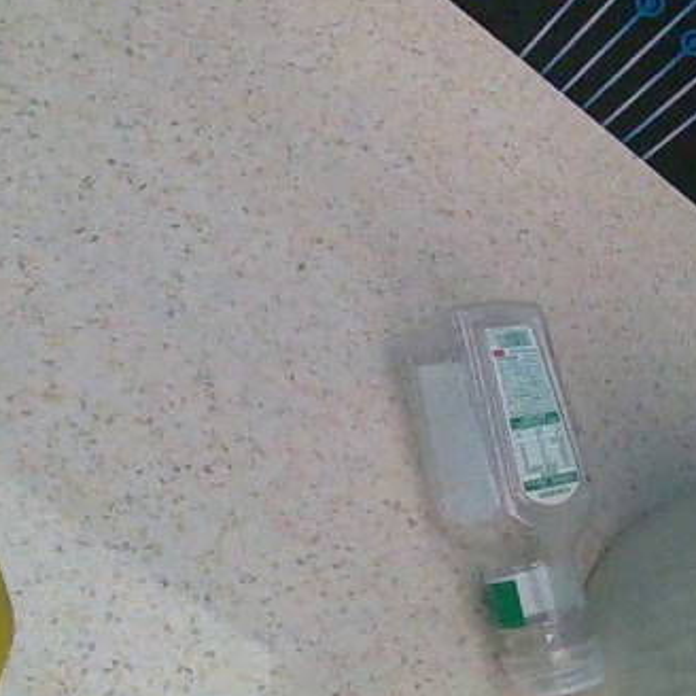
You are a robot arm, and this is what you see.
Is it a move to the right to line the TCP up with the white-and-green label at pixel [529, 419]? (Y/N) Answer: Y
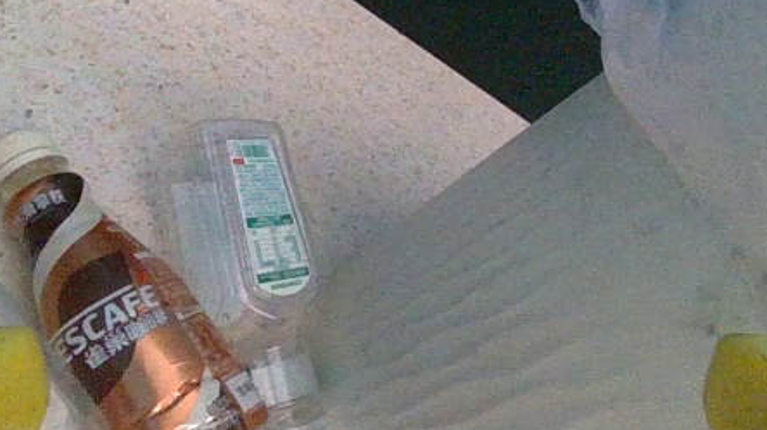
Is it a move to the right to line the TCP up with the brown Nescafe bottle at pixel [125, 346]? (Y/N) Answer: N
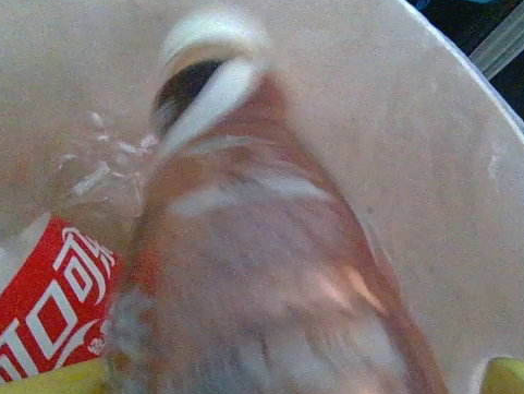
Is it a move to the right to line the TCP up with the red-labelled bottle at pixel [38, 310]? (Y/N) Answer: N
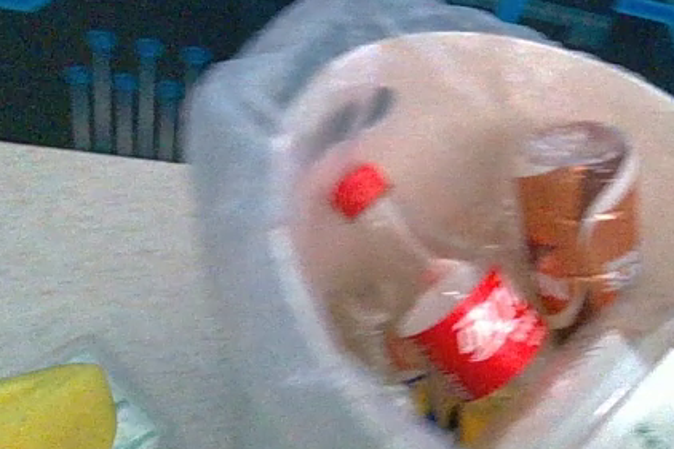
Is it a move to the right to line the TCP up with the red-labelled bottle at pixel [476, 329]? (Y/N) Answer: Y
